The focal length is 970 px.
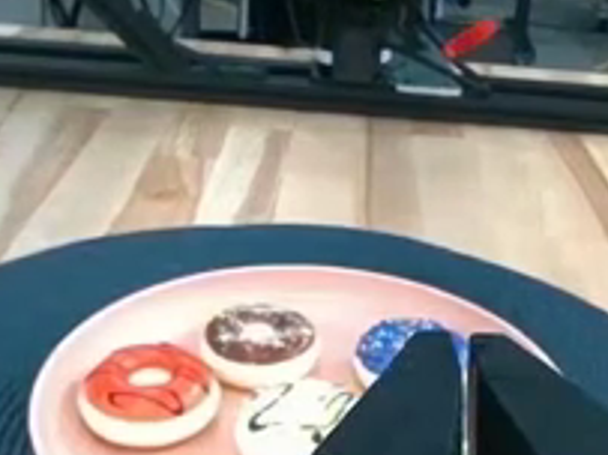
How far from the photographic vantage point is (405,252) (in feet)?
1.737

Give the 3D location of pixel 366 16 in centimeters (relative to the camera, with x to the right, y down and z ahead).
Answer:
(4.9, -16.0, 74.0)

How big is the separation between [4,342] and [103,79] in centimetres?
38.8

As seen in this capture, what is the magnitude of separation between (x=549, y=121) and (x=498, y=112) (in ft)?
0.137

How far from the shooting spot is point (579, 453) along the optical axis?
0.242 feet

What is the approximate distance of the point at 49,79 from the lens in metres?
0.780

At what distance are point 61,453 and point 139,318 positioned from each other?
8.5 centimetres

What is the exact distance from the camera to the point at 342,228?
55.4cm

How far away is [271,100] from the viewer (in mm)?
770

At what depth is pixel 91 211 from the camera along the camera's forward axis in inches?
22.31

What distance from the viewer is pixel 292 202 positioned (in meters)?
0.595

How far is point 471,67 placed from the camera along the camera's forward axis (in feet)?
2.716

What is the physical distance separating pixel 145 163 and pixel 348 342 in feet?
0.873

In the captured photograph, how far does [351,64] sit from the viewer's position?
0.765m

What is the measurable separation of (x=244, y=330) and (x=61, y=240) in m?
0.166

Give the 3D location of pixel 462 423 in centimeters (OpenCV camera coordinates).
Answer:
(1.4, 1.7, 8.5)

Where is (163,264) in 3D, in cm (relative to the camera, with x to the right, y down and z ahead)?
(-7.0, 1.9, 50.3)
